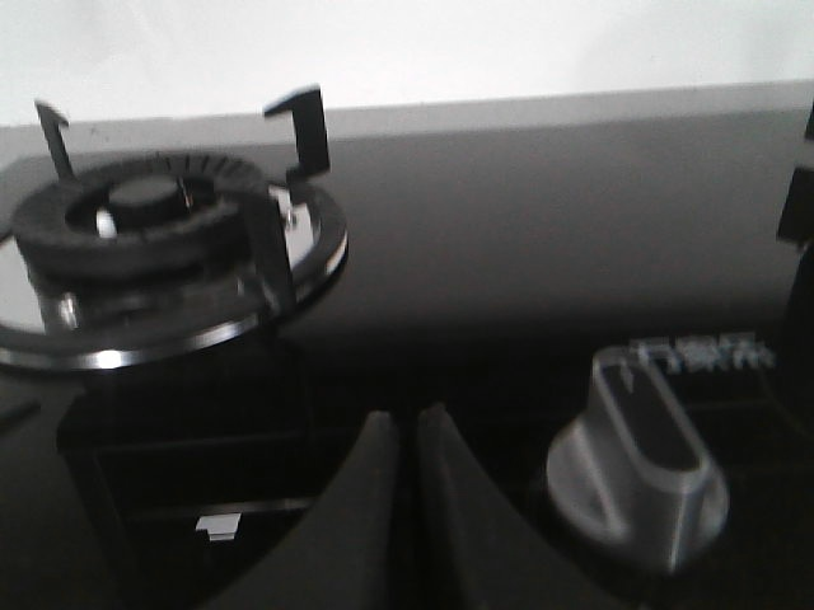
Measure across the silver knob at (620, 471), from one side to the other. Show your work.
Actual size ≈ 3.8 cm
Edges: (559, 509), (692, 427)
Size in pixels = √((692 - 559)² + (509 - 427)²) = 156 px
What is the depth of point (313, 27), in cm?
51.7
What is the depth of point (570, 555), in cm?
16.0
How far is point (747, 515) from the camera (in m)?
0.166
